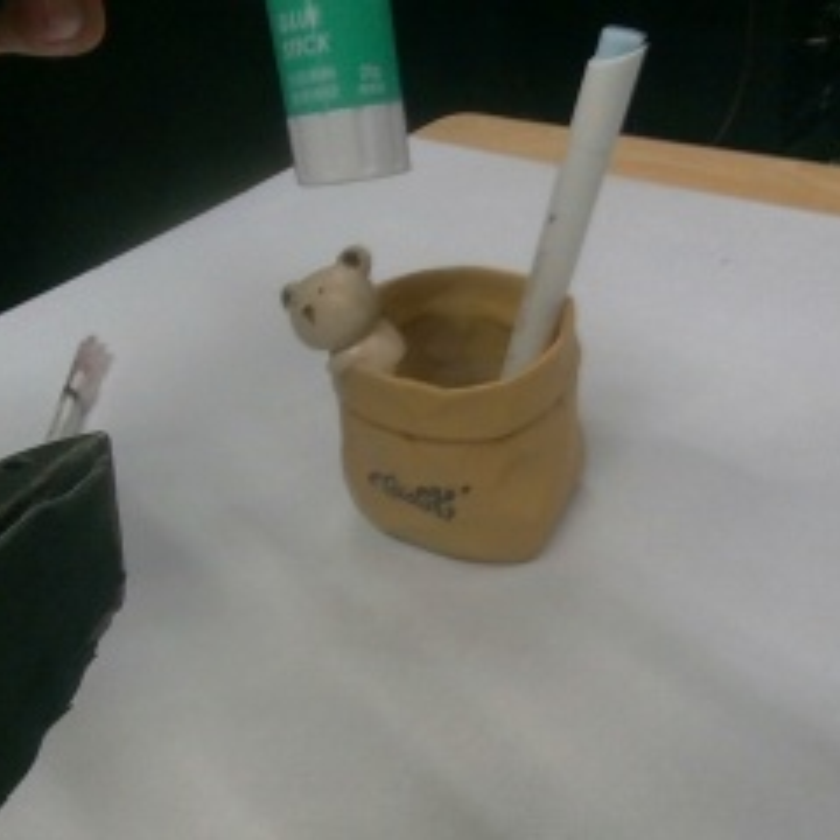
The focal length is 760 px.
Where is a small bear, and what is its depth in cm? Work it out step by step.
Position in the image: (334, 306)
Edge pixels: (321, 269), (371, 369)
Size in pixels = √((371 − 321)² + (369 − 269)²) = 112 px
True size ≈ 3.2 cm
Depth = focal length × true size / size in pixels = 760 × 3.2 / 112 = 21.7 cm
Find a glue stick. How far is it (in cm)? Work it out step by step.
Position in the image: (358, 141)
Edge pixels: (286, 94), (397, 79)
Size in pixels = √((397 − 286)² + (94 − 79)²) = 112 px
True size ≈ 2.2 cm
Depth = focal length × true size / size in pixels = 760 × 2.2 / 112 = 14.9 cm
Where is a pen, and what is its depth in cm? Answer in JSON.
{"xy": [600, 110], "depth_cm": 19.2}
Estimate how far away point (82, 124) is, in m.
1.058
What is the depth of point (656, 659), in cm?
21.8
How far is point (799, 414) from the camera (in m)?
0.281
